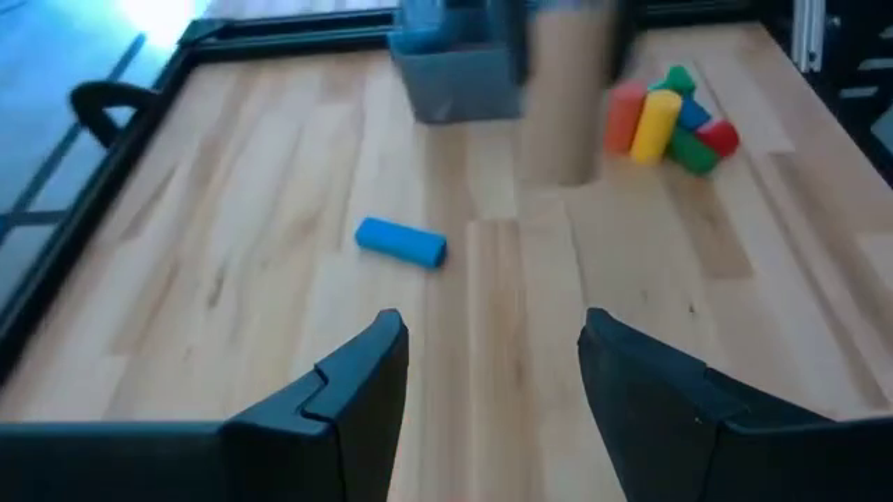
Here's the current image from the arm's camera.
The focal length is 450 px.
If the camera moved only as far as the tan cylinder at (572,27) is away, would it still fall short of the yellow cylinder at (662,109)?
yes
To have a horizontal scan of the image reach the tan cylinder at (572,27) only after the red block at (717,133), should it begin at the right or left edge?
right
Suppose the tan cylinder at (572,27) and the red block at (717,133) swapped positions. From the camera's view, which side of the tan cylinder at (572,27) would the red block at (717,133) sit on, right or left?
left
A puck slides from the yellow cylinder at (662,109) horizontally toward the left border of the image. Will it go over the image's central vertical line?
yes
